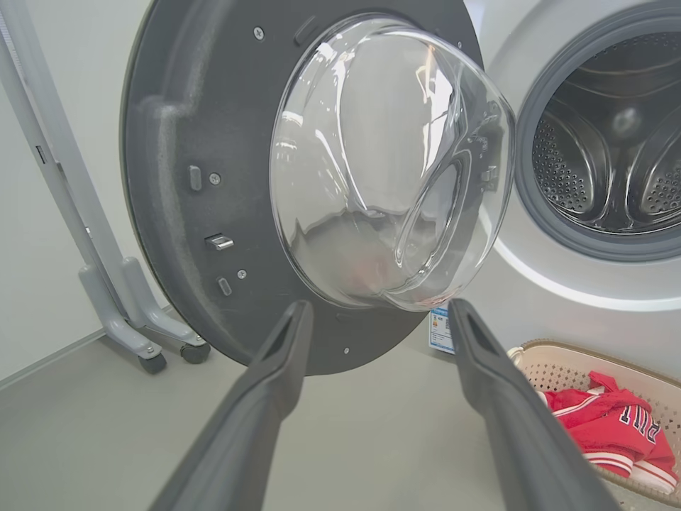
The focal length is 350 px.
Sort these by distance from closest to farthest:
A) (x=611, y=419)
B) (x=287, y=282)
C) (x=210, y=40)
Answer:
(x=210, y=40) < (x=287, y=282) < (x=611, y=419)

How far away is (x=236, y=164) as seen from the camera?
255 mm

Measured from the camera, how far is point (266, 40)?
0.805 feet

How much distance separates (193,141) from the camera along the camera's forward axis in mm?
231

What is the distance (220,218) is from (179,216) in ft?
0.089

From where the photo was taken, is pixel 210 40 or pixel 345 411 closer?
pixel 210 40

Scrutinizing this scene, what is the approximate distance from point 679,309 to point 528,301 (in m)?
0.215

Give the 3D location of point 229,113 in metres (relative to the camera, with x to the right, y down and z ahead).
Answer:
(-0.073, -0.095, 0.242)

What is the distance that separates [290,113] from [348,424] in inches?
18.83

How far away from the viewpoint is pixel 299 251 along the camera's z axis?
12.08 inches

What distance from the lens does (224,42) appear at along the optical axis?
228mm

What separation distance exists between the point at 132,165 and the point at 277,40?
128 mm

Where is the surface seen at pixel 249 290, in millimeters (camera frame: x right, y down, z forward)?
(-73, 29, 288)

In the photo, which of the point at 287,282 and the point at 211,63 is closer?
the point at 211,63

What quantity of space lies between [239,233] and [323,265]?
0.077m

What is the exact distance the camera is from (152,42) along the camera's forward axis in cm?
20.3

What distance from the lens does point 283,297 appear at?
0.310 meters

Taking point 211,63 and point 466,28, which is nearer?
point 211,63

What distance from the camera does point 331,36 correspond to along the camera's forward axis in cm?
27.3

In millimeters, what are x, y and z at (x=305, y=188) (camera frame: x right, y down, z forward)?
(-27, -53, 283)

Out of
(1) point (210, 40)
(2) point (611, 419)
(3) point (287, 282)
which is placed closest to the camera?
(1) point (210, 40)

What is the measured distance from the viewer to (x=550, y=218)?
52.6cm

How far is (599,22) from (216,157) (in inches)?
19.48
